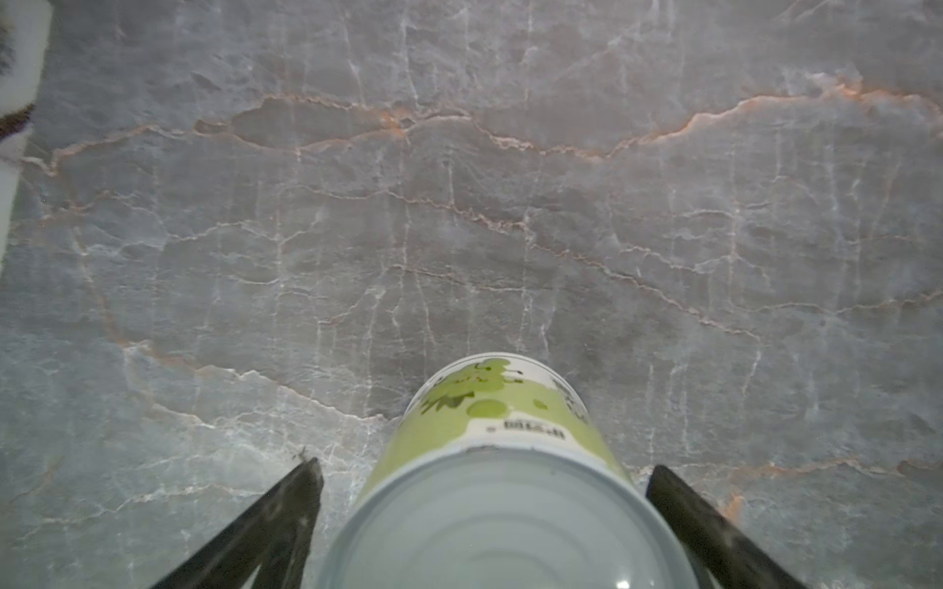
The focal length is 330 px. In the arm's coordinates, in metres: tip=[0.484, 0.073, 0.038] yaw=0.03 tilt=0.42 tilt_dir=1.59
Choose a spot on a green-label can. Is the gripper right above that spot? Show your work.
Green-label can: pixel (499, 499)
Spot straight below the gripper: (478, 431)
Error right in the picture ≈ 0.003 m
Error up in the picture ≈ 0.016 m, ignoring height (the point only appears below the landing spot because of the viewpoint)
Picture right, in the arm's axes = (cos(yaw), sin(yaw)) = (cos(0.03), sin(0.03)) = (1.000, 0.030)
Picture up, in the arm's axes = (-sin(yaw), cos(yaw)) = (-0.030, 1.000)
Move = error right × picture right + error up × picture up = 0.003 × (1.000, 0.030) + 0.016 × (-0.030, 1.000) = (0.003, 0.016) m
Target = tip + move = (0.484, 0.073) + (0.003, 0.016) = (0.487, 0.089) m
Length of the move = √(0.003² + 0.016²) = 0.016 m
Lined up (within 0.02 m)? 0.016 < 0.02, so yes
